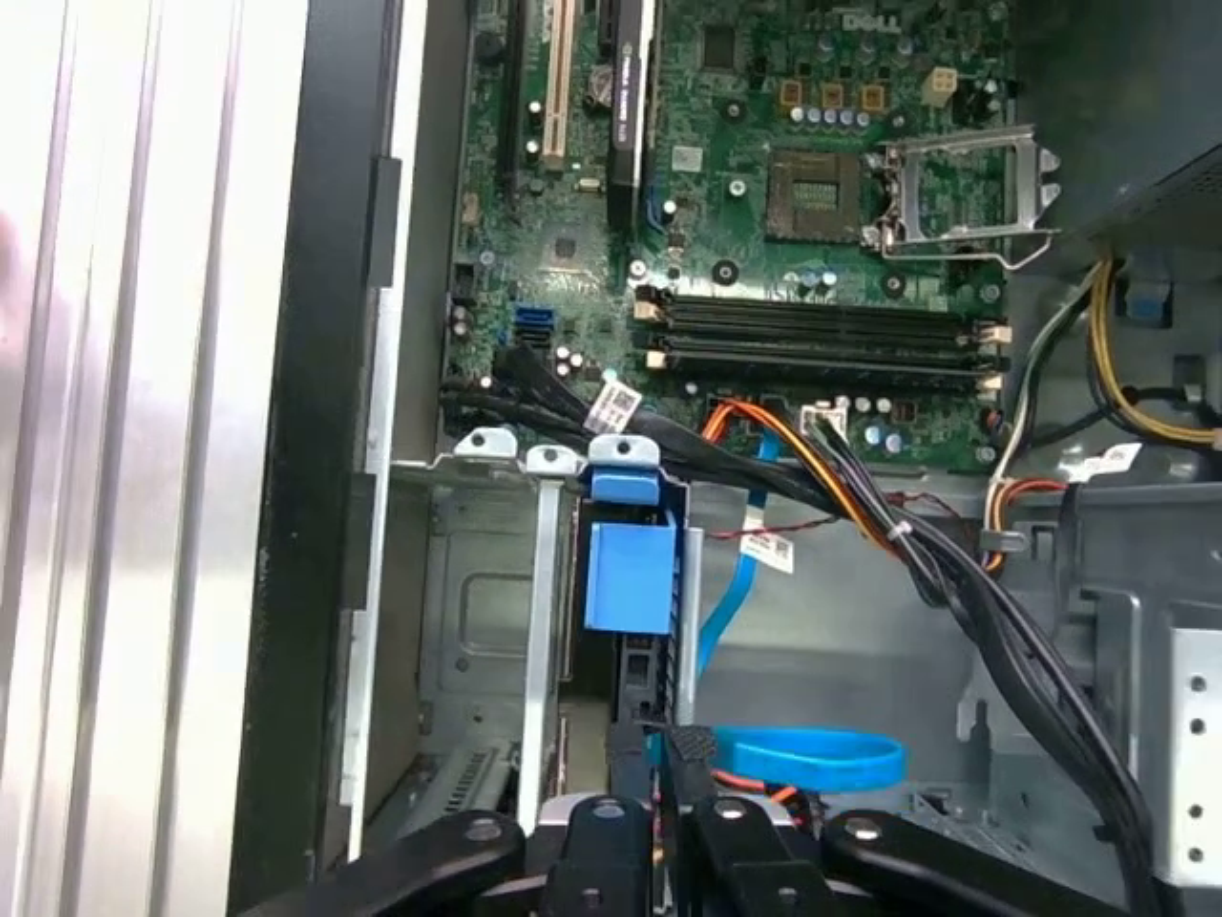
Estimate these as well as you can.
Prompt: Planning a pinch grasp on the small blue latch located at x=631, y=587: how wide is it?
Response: 2 centimeters

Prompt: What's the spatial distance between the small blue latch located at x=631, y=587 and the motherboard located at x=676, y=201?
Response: 21 centimeters

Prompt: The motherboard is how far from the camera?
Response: 34 centimeters

